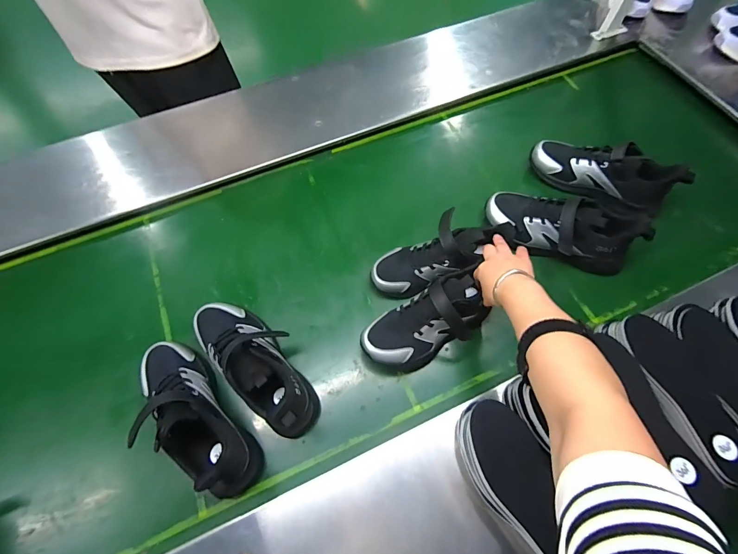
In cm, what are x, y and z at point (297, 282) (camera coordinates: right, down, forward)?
(-12.8, 1.0, 63.4)

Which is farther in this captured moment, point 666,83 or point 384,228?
point 666,83

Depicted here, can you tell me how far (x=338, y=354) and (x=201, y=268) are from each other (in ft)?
0.98

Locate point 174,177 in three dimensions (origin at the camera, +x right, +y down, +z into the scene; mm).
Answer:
(-403, -207, 734)

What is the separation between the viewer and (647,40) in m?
0.85

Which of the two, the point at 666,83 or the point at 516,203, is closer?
the point at 516,203

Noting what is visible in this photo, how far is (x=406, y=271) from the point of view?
59.1cm

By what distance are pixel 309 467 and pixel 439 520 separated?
0.43 metres

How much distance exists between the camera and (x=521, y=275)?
44.1 cm

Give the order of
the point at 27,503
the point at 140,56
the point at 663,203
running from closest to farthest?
the point at 27,503 < the point at 663,203 < the point at 140,56

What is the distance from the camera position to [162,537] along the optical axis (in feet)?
1.54

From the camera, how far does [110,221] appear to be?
0.67m

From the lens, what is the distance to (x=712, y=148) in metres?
0.70

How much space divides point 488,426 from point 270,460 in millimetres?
310

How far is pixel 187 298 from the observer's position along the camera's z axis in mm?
623

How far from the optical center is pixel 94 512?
19.32 inches

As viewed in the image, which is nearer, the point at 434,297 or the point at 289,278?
the point at 434,297

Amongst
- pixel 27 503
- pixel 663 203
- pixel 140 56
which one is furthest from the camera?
pixel 140 56

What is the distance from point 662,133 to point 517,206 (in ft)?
1.25

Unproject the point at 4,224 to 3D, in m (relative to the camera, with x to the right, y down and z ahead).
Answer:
(-0.709, -0.102, 0.689)

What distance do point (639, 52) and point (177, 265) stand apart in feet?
3.81

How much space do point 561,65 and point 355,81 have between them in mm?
486

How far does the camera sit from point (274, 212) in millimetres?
689
